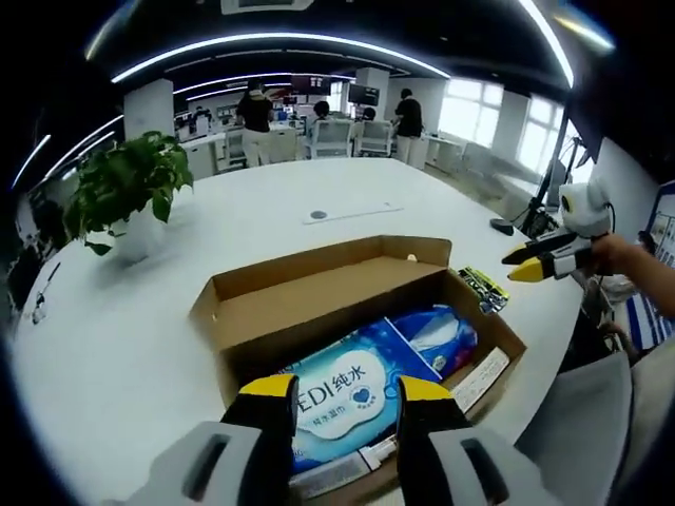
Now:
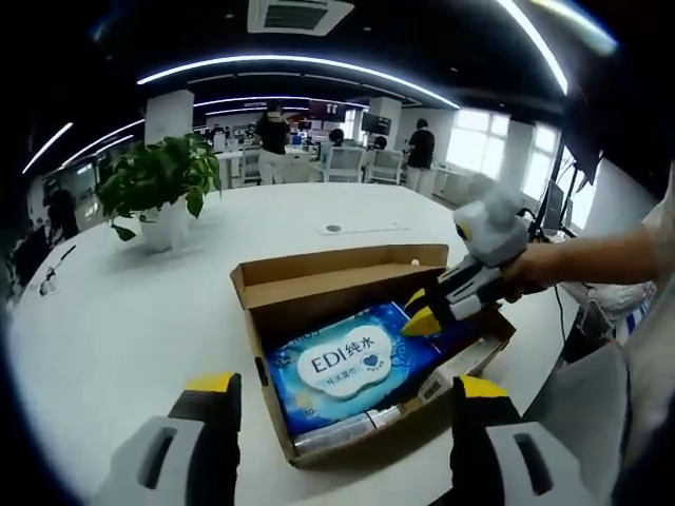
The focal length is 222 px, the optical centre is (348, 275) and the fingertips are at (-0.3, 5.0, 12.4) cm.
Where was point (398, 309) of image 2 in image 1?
[392, 327]
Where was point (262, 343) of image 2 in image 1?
[235, 383]
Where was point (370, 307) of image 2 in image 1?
[360, 327]
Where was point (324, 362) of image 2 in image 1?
[309, 399]
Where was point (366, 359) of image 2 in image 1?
[356, 395]
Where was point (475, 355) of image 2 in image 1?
[480, 382]
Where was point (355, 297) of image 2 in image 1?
[341, 320]
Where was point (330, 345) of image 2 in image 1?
[315, 378]
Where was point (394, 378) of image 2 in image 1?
[389, 413]
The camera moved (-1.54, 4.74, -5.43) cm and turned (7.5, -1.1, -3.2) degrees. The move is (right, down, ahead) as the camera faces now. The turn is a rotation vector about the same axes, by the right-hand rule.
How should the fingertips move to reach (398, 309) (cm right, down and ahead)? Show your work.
Match in image 1: (392, 327)
Lens distortion: small
Without the rotation = (392, 327) rotated by (-7.5, 1.1, 3.2) degrees = (394, 362)
Parallax in y = 362 − 309 = 53 px
Pixels from centre = 362 − 275 = 87 px
Depth = (focal length × move down − pixels from centre × move ahead) / parallax = (222 × 4.74 − 87 × (-5.43)) / 53 = (1052.28 − (-472.41)) / 53 = 1524.69 / 53 = 28.8 cm
Right of the camera ≈ 6.6 cm
Down from the camera ≈ 4.5 cm
From the fingertips = (right, down, depth) − fingertips = (6.6, 4.5, 28.8) − (-0.3, 5.0, 12.4) = (6.9, -0.5, 16.4) cm
Would closing now pinch that exact spot? no
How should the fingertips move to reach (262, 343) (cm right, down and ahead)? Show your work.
Match in image 1: (235, 383)
Lens distortion: too large to triangulate
Depth ≈ 23.0 cm
Right of the camera ≈ -9.7 cm
Down from the camera ≈ 7.7 cm
From the fingertips = (right, down, depth) − fingertips = (-9.7, 7.7, 23.0) − (-0.3, 5.0, 12.4) = (-9.4, 2.7, 10.6) cm
Would closing now pinch that exact spot? no
